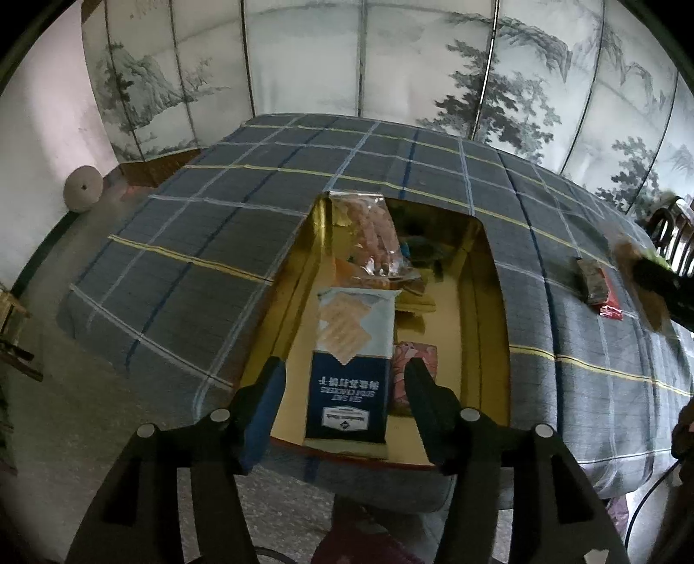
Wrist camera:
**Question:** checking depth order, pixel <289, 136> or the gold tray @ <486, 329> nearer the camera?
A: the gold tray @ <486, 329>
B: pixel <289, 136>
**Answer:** A: the gold tray @ <486, 329>

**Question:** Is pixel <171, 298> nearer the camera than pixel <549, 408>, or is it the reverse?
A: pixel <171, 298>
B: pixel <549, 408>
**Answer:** B: pixel <549, 408>

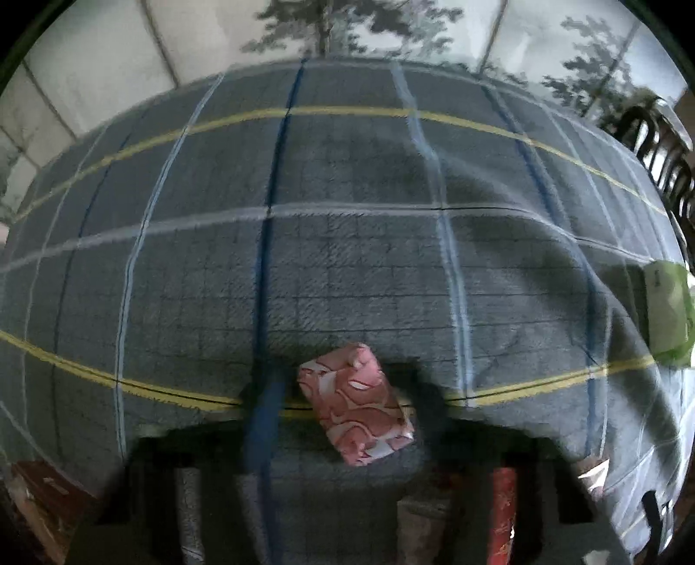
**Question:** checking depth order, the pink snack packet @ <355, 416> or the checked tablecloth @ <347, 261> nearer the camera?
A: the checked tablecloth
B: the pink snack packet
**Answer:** B: the pink snack packet

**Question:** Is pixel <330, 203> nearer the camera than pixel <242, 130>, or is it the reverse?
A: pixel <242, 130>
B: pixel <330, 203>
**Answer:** B: pixel <330, 203>

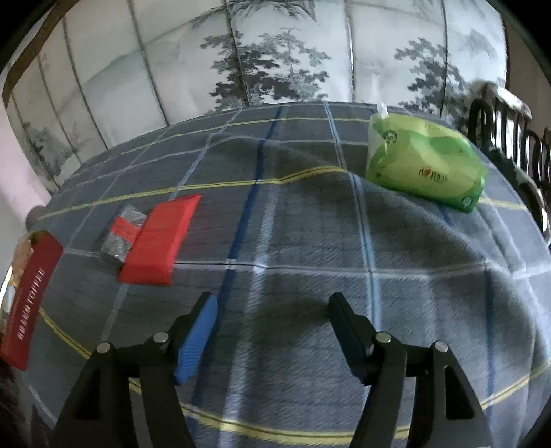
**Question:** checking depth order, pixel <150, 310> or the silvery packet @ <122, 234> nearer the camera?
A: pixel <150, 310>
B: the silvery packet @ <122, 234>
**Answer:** A: pixel <150, 310>

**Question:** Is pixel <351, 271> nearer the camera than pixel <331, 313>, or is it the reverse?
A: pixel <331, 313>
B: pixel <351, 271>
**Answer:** A: pixel <331, 313>

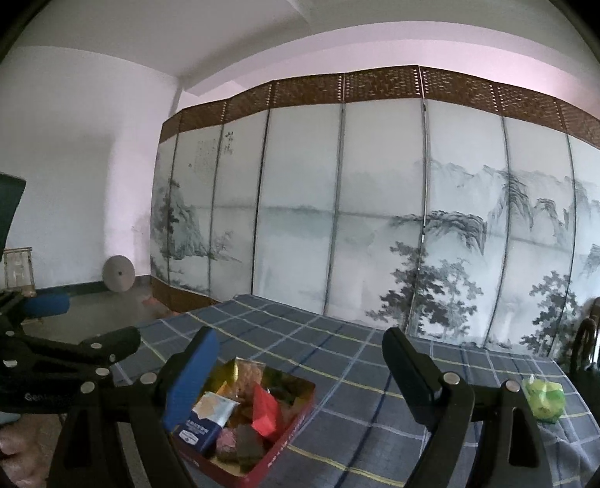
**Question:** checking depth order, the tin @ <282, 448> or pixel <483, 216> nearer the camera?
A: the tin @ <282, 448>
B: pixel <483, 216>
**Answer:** A: the tin @ <282, 448>

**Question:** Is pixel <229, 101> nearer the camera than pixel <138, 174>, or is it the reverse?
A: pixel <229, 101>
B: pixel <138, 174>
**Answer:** A: pixel <229, 101>

